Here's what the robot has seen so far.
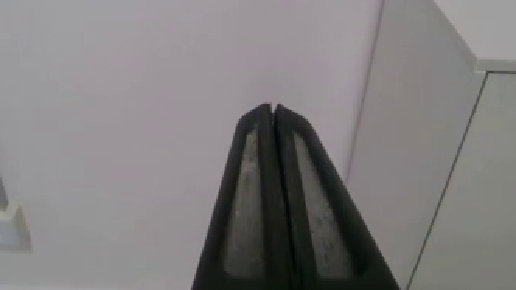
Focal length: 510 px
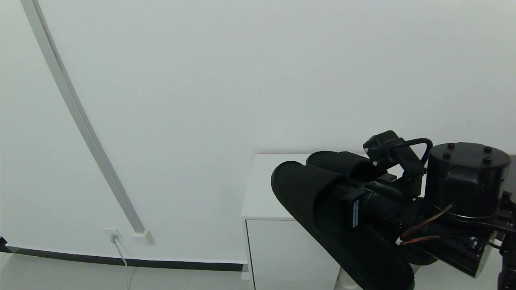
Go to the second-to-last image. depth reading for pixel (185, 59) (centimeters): 72
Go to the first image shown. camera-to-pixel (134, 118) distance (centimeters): 78
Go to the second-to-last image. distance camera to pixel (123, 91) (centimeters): 75
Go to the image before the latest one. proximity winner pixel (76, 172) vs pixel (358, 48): pixel (358, 48)
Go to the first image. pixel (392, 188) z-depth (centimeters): 61
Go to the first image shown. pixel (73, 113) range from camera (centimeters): 77
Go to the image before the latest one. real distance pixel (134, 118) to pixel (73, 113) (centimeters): 9
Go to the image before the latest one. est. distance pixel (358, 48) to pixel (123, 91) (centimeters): 35
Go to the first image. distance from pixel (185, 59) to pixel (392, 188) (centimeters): 33
